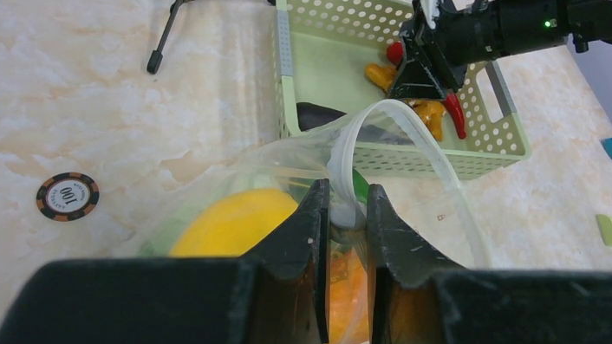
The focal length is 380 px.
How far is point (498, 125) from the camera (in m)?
0.468
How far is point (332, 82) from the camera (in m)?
0.463
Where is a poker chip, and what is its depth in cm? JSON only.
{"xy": [68, 196], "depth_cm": 28.8}
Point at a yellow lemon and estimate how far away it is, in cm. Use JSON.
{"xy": [238, 220], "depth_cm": 18.8}
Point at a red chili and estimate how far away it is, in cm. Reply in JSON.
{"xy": [453, 110], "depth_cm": 51.7}
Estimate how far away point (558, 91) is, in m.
0.701
